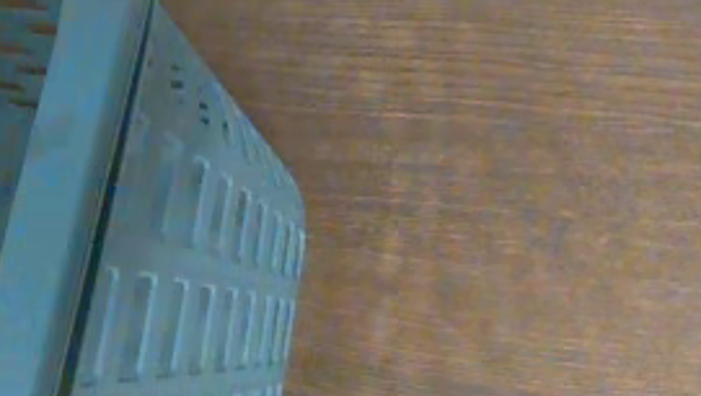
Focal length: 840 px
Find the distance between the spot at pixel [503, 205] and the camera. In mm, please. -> 415 millimeters from the camera.
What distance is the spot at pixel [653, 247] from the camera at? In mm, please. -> 393 millimeters from the camera.
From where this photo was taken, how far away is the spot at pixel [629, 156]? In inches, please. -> The spot at pixel [629, 156] sits about 15.9 inches away.
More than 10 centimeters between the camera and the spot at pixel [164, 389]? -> Yes.
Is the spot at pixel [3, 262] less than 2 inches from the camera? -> No.
